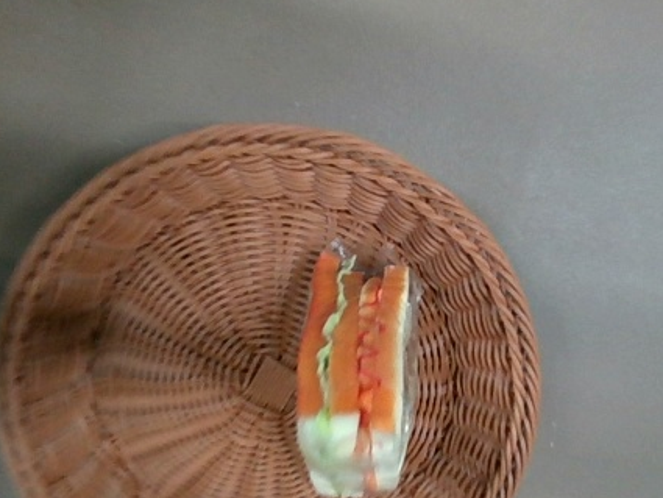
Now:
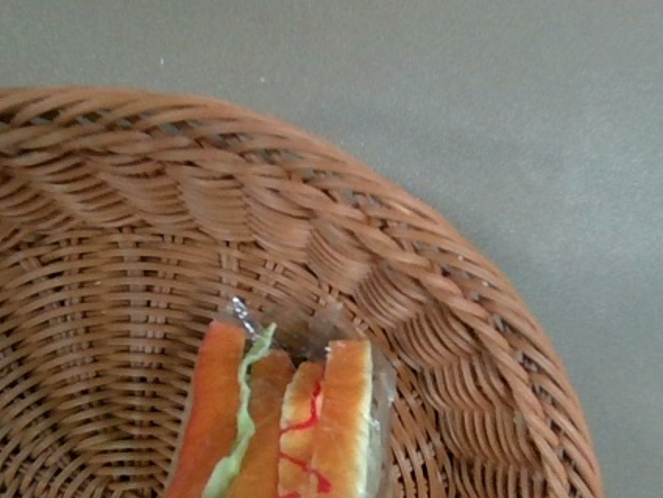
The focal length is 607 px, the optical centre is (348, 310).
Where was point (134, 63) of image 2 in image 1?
[283, 105]
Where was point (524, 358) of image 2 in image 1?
[498, 274]
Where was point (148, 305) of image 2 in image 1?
[285, 243]
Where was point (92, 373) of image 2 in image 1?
[251, 282]
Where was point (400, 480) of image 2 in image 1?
[423, 355]
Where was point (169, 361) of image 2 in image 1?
[295, 276]
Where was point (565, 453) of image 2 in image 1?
[519, 328]
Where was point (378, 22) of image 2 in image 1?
[422, 87]
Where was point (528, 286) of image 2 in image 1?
[502, 244]
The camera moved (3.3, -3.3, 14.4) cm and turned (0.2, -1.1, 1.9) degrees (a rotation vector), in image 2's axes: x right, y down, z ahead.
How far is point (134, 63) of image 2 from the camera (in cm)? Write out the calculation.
Match in image 1: (283, 105)
Lens distortion: small
With the camera's turn undone = (283, 105) rotated by (-0.2, 1.1, -1.9) degrees = (288, 110)
Shift in x = 288 - 134 = 154 px
Pixels from centre = 288 - 348 = -60 px
Depth = (focal length · move right - pixels from centre · move ahead) / shift = (607 · 3.3 - (-60) · 14.4) / 154 = (2003.1 - (-864)) / 154 = 2867.1 / 154 = 18.6 cm
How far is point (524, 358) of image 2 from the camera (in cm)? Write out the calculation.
Match in image 1: (498, 274)
Lens distortion: small
With the camera's turn undone = (498, 274) rotated by (-0.2, 1.1, -1.9) degrees = (509, 271)
Shift in y = 271 - 358 = -87 px
Pixels from centre = 271 - 310 = -39 px
Depth = (focal length · move down - pixels from centre · move ahead) / shift = (607 · (-3.3) - (-39) · 14.4) / (-87) = (-2003.1 - (-561.6)) / (-87) = -1441.5 / (-87) = 16.6 cm
